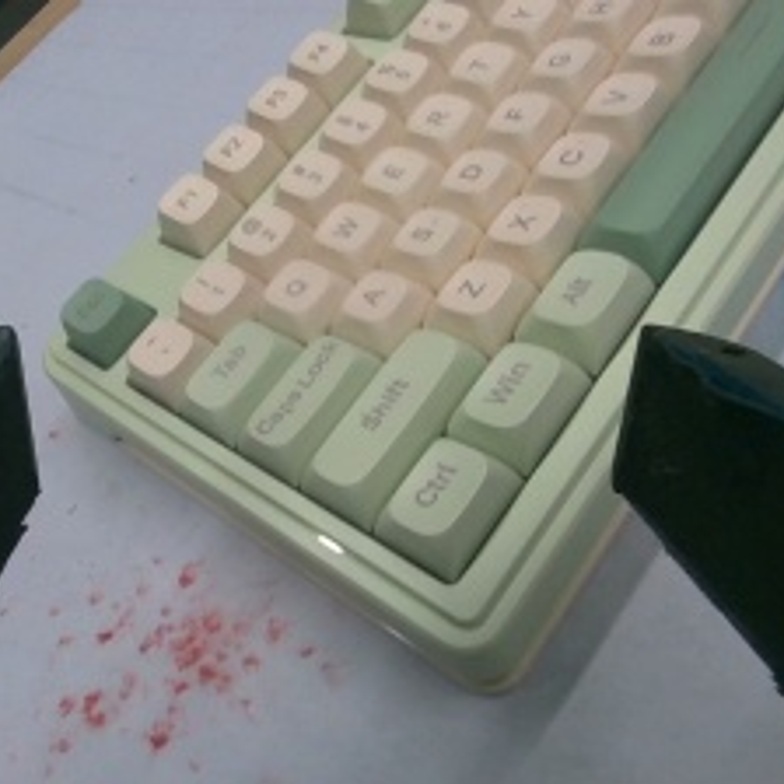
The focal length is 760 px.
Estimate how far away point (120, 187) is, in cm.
29.1
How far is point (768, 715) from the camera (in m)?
0.119
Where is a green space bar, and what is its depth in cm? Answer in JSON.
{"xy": [670, 187], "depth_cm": 14.6}
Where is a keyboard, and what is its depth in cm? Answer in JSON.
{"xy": [512, 180], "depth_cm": 16.6}
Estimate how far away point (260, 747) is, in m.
0.151
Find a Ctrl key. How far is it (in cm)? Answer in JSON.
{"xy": [449, 502], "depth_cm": 13.0}
